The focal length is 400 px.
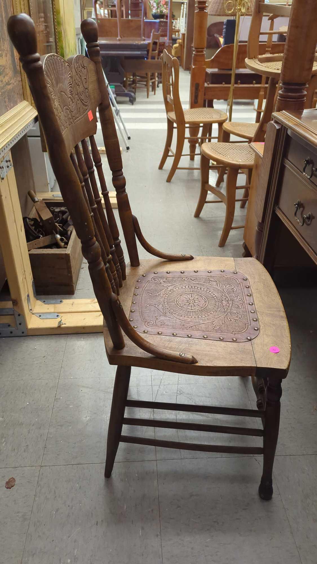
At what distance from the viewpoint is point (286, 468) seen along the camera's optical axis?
1269 mm

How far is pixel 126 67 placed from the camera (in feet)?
22.4

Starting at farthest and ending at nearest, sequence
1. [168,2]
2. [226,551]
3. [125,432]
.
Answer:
[168,2], [125,432], [226,551]

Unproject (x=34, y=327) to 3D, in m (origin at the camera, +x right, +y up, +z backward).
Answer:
(-0.55, -0.20, -1.81)

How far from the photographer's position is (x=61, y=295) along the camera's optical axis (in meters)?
2.08

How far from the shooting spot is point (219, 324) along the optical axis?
108cm

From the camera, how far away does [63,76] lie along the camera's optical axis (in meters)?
0.85

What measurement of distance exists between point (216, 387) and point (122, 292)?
0.62 metres

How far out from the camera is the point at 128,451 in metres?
1.33

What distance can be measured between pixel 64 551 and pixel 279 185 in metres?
1.34

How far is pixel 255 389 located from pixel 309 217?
599mm

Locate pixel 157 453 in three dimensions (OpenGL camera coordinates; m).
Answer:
(0.00, -0.56, -1.32)

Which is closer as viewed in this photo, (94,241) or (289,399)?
(94,241)

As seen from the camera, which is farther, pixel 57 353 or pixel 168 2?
pixel 168 2

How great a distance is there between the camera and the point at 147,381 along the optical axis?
1.59 m

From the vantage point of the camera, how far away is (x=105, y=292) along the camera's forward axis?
2.97ft

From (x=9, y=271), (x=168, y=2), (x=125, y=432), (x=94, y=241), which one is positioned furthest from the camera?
(x=168, y=2)

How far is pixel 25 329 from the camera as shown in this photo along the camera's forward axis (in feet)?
5.91

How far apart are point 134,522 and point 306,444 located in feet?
2.01

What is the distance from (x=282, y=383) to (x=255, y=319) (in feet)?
2.03

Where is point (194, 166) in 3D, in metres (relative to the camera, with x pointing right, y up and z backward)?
(0.36, 1.14, -3.96)

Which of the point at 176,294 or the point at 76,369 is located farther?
the point at 76,369

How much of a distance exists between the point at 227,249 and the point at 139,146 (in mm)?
2372
